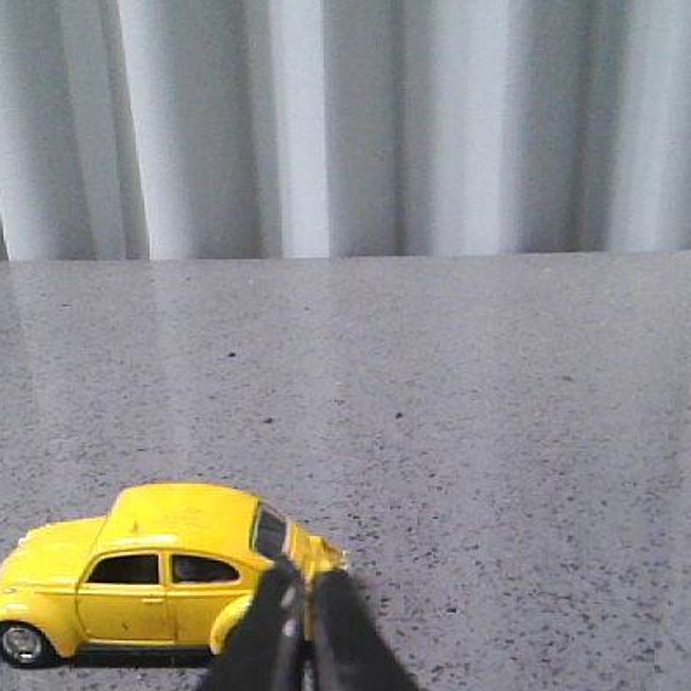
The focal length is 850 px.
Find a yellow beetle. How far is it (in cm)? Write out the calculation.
Position in the image: (155, 573)
Edges: (152, 483), (165, 647)
Size in pixels = √((165 − 152)² + (647 − 483)²) = 165 px
Actual size ≈ 4.7 cm
Depth = focal length × actual size ÷ size in pixels = 850 × 4.7 ÷ 165 = 24.2 cm
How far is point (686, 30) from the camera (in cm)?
56.1
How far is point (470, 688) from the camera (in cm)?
23.1
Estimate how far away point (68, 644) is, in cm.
24.2
